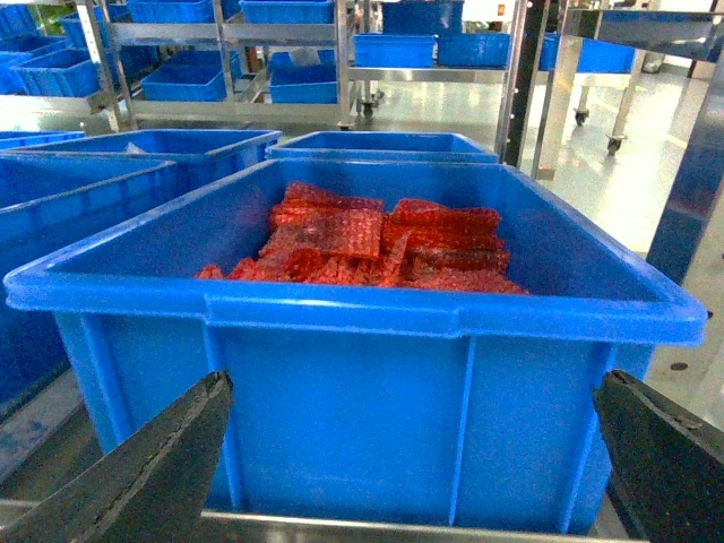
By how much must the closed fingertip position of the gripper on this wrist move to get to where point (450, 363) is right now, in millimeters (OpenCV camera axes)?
(31, 18, 125)

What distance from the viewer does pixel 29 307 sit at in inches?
9.22

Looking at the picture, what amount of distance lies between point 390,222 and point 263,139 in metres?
0.521

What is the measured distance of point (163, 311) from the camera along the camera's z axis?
225 millimetres

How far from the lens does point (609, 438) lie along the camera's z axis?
97 mm

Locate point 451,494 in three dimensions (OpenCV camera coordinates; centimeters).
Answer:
(4.8, 12.5, 26.5)

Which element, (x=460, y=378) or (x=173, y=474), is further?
(x=460, y=378)

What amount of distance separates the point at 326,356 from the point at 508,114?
814mm

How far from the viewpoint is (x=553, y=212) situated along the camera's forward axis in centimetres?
41.2

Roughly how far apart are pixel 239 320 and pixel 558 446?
0.179 meters

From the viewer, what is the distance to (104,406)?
0.896ft

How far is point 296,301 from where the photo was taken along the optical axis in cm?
21.4

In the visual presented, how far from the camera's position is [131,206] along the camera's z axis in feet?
1.862

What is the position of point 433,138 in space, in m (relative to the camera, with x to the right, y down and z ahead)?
(0.157, -0.348, 1.110)

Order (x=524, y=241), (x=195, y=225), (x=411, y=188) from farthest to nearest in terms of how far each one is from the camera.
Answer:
(x=411, y=188), (x=524, y=241), (x=195, y=225)

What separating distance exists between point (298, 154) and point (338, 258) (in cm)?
26.1

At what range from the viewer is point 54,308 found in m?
0.232

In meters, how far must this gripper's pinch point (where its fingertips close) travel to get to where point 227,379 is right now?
0.041

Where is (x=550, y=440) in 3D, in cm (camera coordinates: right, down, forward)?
(9.6, 8.5, 24.0)

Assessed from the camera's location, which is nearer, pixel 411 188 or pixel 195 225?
pixel 195 225

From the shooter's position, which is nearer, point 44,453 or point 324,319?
point 324,319

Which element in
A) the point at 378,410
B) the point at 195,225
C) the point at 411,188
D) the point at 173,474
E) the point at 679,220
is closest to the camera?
the point at 173,474

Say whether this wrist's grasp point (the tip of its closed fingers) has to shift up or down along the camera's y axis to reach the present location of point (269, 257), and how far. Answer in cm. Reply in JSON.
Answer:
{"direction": "up", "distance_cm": 4.7}

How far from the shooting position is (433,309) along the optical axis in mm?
207

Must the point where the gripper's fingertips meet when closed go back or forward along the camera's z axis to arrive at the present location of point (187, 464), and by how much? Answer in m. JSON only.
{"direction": "back", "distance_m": 0.021}

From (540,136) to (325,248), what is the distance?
613 millimetres

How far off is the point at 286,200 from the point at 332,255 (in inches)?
6.38
